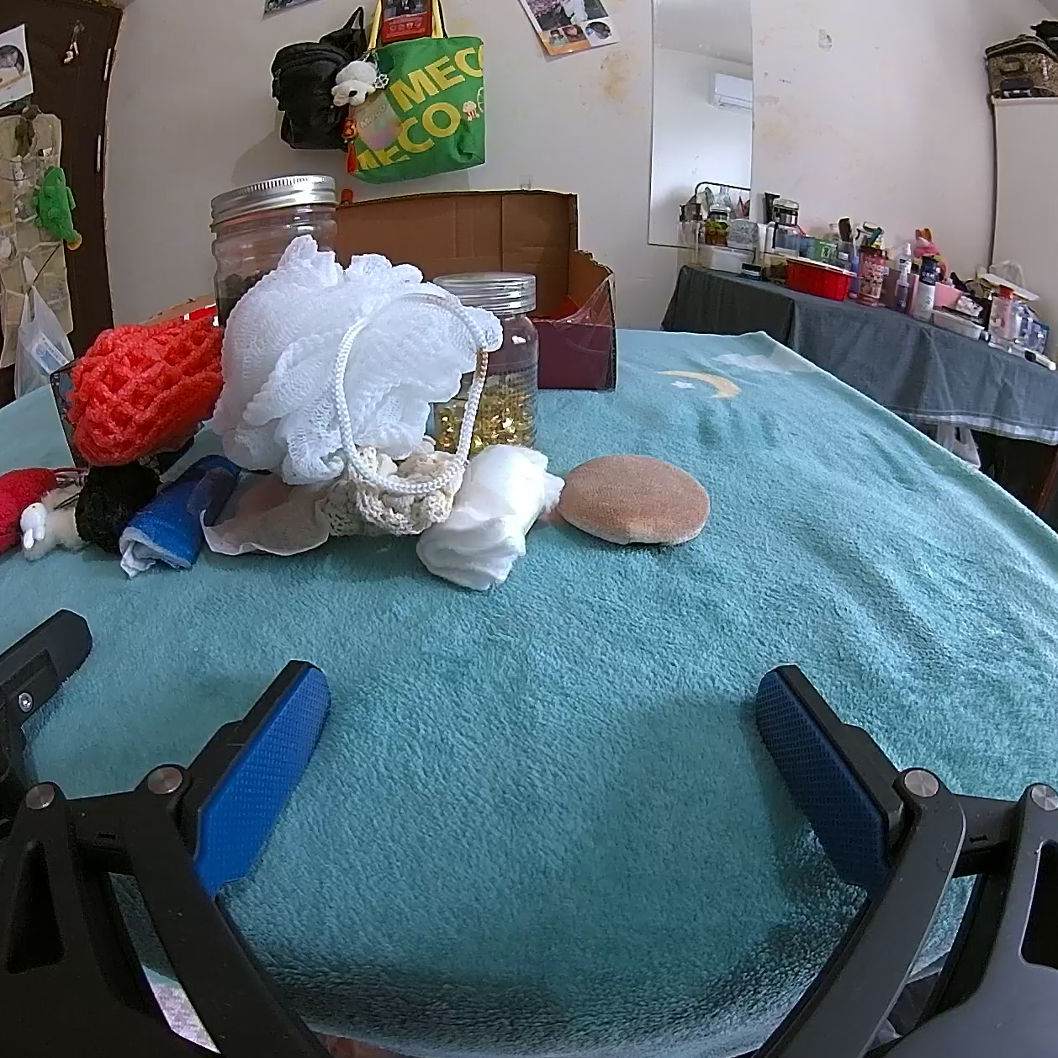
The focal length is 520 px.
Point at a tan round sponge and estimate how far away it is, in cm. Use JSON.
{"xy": [621, 500], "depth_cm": 16.8}
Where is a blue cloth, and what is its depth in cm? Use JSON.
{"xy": [542, 849], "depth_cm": 7.9}
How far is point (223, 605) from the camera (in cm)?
13.2
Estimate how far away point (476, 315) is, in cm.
13.7
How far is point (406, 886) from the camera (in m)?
0.071
